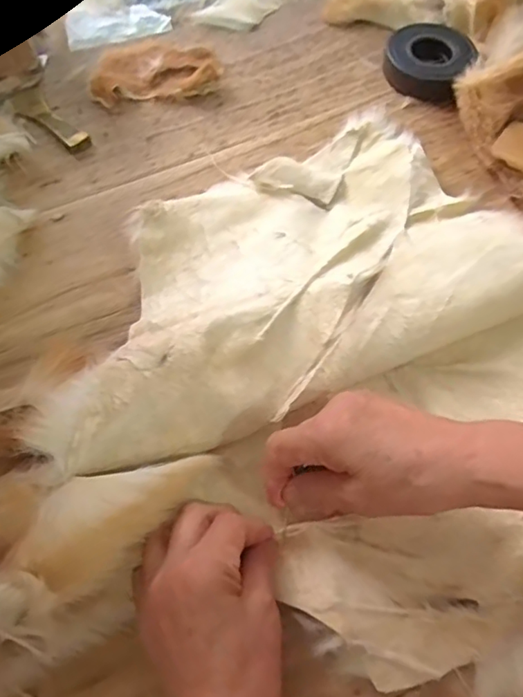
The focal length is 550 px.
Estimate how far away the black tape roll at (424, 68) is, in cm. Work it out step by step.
Endpoints: (383, 57), (477, 57)
Real size: about 9.3 cm
Apparent size = 477 - 383 = 94 px
Depth = focal length * real size / apparent size = 550 * 9.3 / 94 = 54.4 cm
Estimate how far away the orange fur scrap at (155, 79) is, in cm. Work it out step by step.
Endpoints: (88, 82), (221, 64)
Real size: about 13.1 cm
Apparent size = sqrt((221 - 88)^2 + (82 - 64)^2) = 134 px
Depth = focal length * real size / apparent size = 550 * 13.1 / 134 = 53.8 cm
